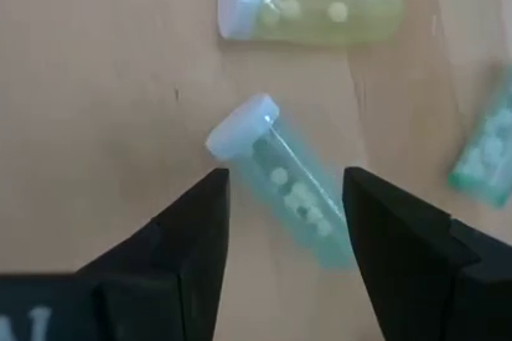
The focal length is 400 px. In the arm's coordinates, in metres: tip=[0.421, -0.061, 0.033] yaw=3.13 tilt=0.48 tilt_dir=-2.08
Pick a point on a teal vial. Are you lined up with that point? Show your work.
Teal vial: pixel (285, 185)
Going straight down, the gripper lands at: (267, 185)
Error right in the picture ≈ 0.006 m
Error up in the picture ≈ 0.000 m
Picture right, in the arm's axes = (cos(yaw), sin(yaw)) = (cos(3.13), sin(3.13)) = (-1.000, 0.012)
Picture up, in the arm's axes = (-sin(yaw), cos(yaw)) = (-0.012, -1.000)
Move = error right × picture right + error up × picture up = 0.006 × (-1.000, 0.012) + 0.000 × (-0.012, -1.000) = (-0.006, 0.000) m
Target = tip + move = (0.421, -0.061) + (-0.006, 0.000) = (0.415, -0.061) m
Distance to move = √((-0.006)² + 0.000²) = 0.006 m
Lined up (within 0.02 m)? 0.006 < 0.02, so yes
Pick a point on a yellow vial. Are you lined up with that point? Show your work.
Yellow vial: pixel (310, 5)
Going straight down, the gripper lands at: (267, 185)
Error right in the picture ≈ 0.014 m
Error up in the picture ≈ 0.059 m
Picture right, in the arm's axes = (cos(yaw), sin(yaw)) = (cos(3.13), sin(3.13)) = (-1.000, 0.012)
Picture up, in the arm's axes = (-sin(yaw), cos(yaw)) = (-0.012, -1.000)
Move = error right × picture right + error up × picture up = 0.014 × (-1.000, 0.012) + 0.059 × (-0.012, -1.000) = (-0.015, -0.059) m
Target = tip + move = (0.421, -0.061) + (-0.015, -0.059) = (0.406, -0.120) m
Distance to move = √((-0.015)² + (-0.059)²) = 0.061 m
Lined up (within 0.02 m)? 0.061 ≥ 0.02, so no
